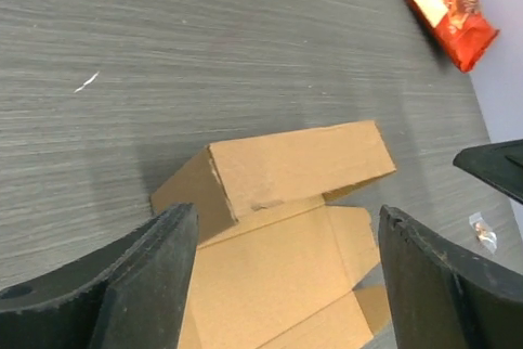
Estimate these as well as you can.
[request] What is the fingertip distance to the box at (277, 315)? Tell me briefly.
[reply] Estimated at 241 mm.
